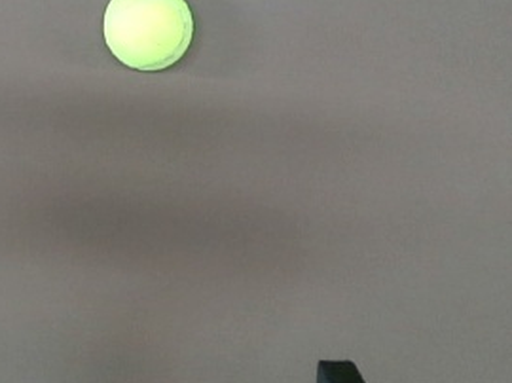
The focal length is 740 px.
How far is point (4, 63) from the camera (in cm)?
58.9
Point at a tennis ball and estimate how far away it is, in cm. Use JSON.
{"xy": [148, 19], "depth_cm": 52.2}
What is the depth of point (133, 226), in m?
0.613
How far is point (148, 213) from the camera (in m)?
0.610
